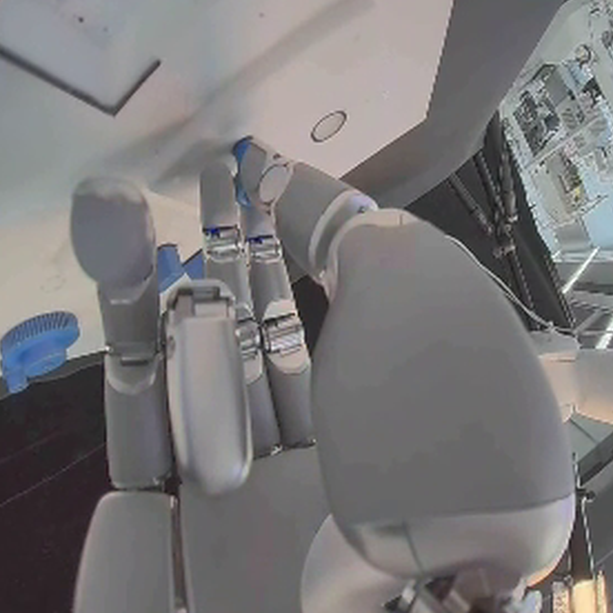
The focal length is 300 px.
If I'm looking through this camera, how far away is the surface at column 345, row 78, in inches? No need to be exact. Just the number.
5
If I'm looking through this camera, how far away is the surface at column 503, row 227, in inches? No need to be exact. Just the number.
23
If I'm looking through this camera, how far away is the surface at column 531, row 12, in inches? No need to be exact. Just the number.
5
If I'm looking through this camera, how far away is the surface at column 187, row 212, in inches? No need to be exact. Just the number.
6
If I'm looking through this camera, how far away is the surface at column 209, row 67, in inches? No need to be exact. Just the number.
3
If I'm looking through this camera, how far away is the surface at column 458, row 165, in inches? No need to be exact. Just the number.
22
